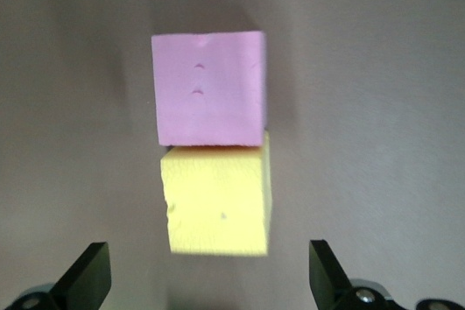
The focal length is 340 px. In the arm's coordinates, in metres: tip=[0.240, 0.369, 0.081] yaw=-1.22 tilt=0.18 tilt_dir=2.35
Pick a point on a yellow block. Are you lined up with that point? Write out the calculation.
Yellow block: pixel (217, 186)
Where the gripper would land: (221, 217)
Gap right in the image ≈ -0.002 m
Gap up in the image ≈ 0.019 m
Image right, in the arm's axes = (cos(yaw), sin(yaw)) = (cos(-1.22), sin(-1.22)) = (0.344, -0.939)
Image up, in the arm's axes = (-sin(yaw), cos(yaw)) = (0.939, 0.344)
Move = gap right · image right + gap up · image up = -0.002 · (0.344, -0.939) + 0.019 · (0.939, 0.344) = (0.017, 0.008) m
New position = tip + move = (0.240, 0.369) + (0.017, 0.008) = (0.257, 0.377) m
Distance to move = √(0.017² + 0.008²) = 0.019 m
Lined up (within 0.02 m)? 0.019 < 0.02, so yes
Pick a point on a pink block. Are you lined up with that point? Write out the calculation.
Pink block: pixel (209, 75)
Where the gripper would land: (221, 217)
Gap right in the image ≈ -0.005 m
Gap up in the image ≈ 0.080 m
Image right, in the arm's axes = (cos(yaw), sin(yaw)) = (cos(-1.22), sin(-1.22)) = (0.344, -0.939)
Image up, in the arm's axes = (-sin(yaw), cos(yaw)) = (0.939, 0.344)
Move = gap right · image right + gap up · image up = -0.005 · (0.344, -0.939) + 0.080 · (0.939, 0.344) = (0.073, 0.032) m
New position = tip + move = (0.240, 0.369) + (0.073, 0.032) = (0.313, 0.401) m
Distance to move = √(0.073² + 0.032²) = 0.080 m
Lined up (within 0.02 m)? 0.080 ≥ 0.02, so no
